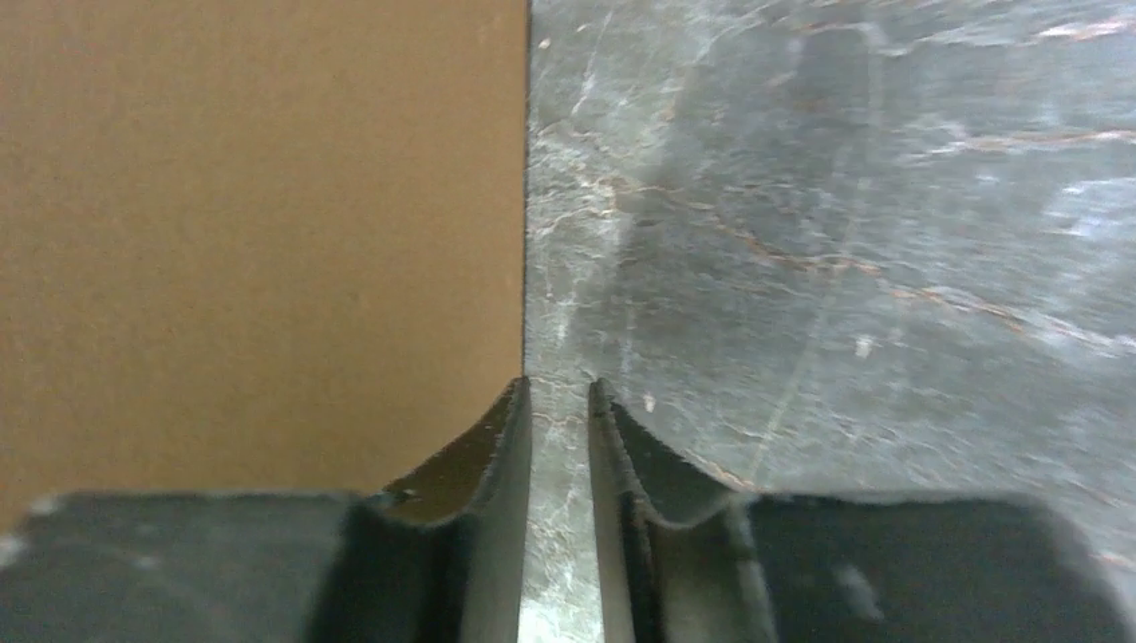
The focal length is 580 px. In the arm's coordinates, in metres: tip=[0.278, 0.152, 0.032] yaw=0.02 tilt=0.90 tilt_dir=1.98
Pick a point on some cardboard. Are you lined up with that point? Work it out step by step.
Cardboard: at (261, 148)
Spot straight below the gripper: (596, 373)
Error right in the image ≈ -0.045 m
Error up in the image ≈ 0.055 m
Image right, in the arm's axes = (cos(yaw), sin(yaw)) = (cos(0.02), sin(0.02)) = (1.000, 0.020)
Image up, in the arm's axes = (-sin(yaw), cos(yaw)) = (-0.020, 1.000)
Move = error right × image right + error up × image up = -0.045 × (1.000, 0.020) + 0.055 × (-0.020, 1.000) = (-0.046, 0.054) m
Target = tip + move = (0.278, 0.152) + (-0.046, 0.054) = (0.232, 0.206) m
Length of the move = √((-0.046)² + 0.054²) = 0.071 m
Lined up (within 0.02 m)? 0.071 ≥ 0.02, so no
